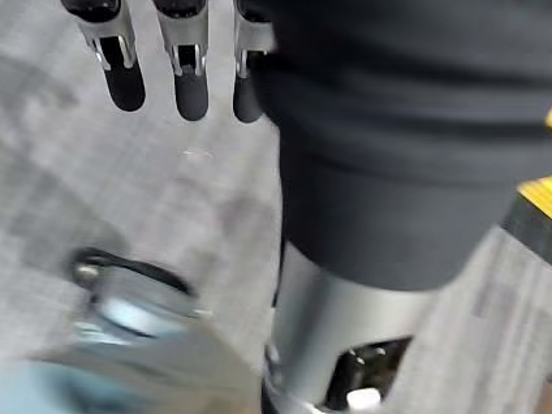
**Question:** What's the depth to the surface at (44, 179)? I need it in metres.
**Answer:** 0.544 metres.

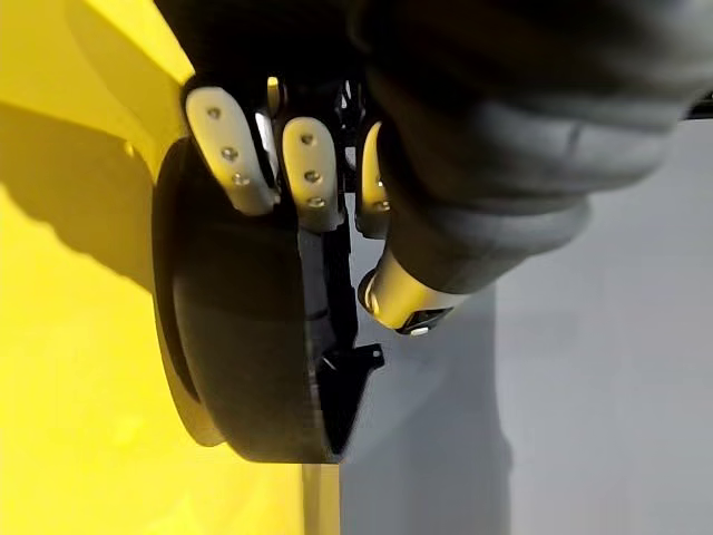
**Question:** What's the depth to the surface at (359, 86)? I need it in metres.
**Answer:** 0.079 metres.

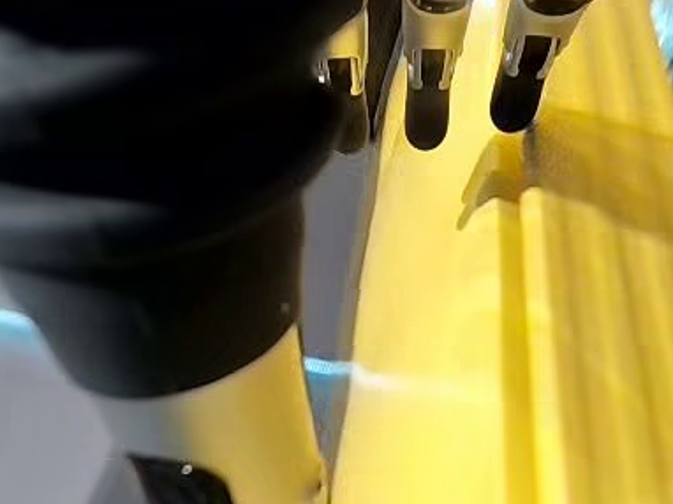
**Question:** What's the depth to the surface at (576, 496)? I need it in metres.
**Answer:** 0.074 metres.

